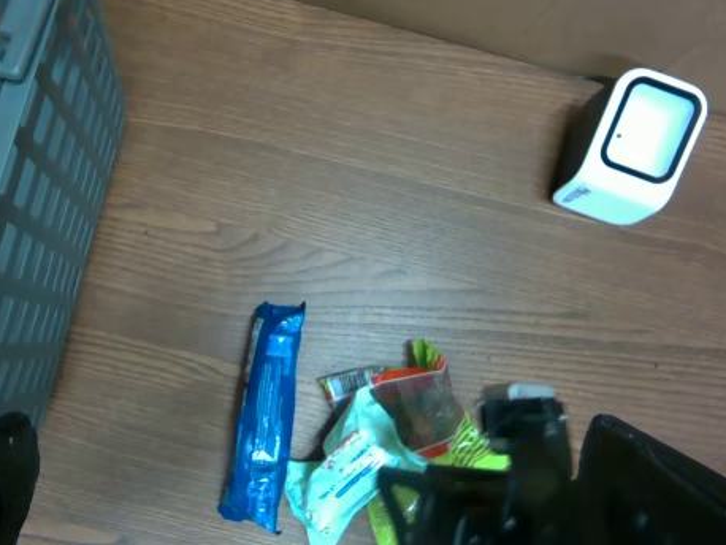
Which way and how far, horizontally and vertically, to line the fingers up with the blue packet near (252, 496), in mm? A rough figure will do. Just the number. Count left and down as positive.
Answer:
(40, 286)
to point at the green packet near (333, 484) how must the gripper move in left right and up down
(in mm) A rough figure will do. Just the number. Positive means left and down.
Answer:
(-26, 262)
